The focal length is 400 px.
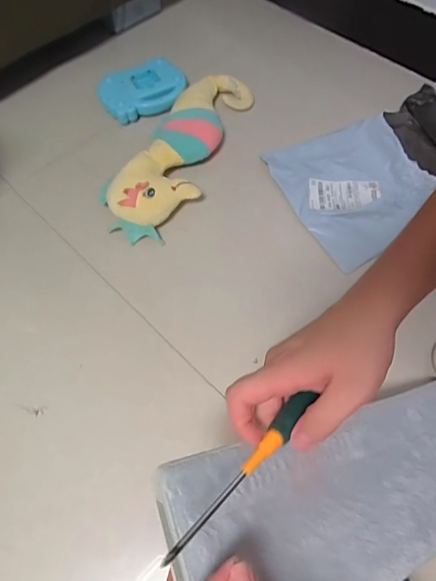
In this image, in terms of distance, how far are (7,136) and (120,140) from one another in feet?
0.747

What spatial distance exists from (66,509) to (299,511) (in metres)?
0.318

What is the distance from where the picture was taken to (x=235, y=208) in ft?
2.424

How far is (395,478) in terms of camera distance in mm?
407

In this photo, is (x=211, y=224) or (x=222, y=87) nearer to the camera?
(x=211, y=224)

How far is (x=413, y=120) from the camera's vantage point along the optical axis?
0.811m

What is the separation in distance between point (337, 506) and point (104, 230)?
56.1 centimetres

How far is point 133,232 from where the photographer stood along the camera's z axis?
2.263 ft

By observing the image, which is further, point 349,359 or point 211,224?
point 211,224

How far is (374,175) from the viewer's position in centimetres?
75.4

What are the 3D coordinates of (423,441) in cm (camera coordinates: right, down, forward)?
(23.1, 17.0, 45.3)

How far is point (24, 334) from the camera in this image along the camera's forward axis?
621mm

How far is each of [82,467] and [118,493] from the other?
0.059m

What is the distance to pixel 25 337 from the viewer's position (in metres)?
0.618

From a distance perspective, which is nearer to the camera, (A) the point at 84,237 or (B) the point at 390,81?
(A) the point at 84,237

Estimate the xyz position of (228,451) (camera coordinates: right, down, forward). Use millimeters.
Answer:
(9, 139, 348)

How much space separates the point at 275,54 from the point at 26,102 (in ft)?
2.358

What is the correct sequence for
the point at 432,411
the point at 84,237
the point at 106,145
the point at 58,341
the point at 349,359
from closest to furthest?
the point at 349,359
the point at 432,411
the point at 58,341
the point at 84,237
the point at 106,145

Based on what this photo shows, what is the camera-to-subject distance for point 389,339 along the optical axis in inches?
11.45

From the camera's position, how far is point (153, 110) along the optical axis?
0.850 metres

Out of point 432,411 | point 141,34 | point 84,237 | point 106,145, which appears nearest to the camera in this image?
point 432,411

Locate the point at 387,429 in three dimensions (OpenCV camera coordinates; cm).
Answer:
(18.5, 15.2, 44.0)

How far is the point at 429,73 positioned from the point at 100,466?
3.286 ft
